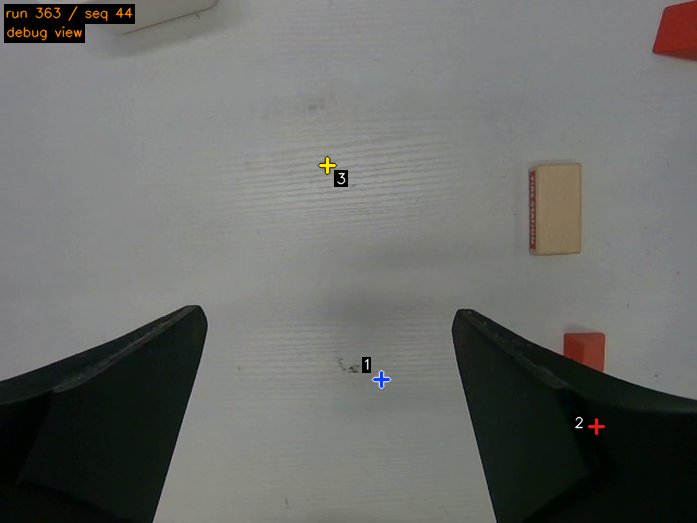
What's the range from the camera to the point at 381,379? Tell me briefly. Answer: Maybe 307 millimetres.
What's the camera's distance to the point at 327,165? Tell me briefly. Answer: Depth: 295 millimetres.
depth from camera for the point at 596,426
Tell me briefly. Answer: 68 millimetres.
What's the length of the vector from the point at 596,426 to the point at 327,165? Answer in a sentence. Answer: It's about 253 millimetres.
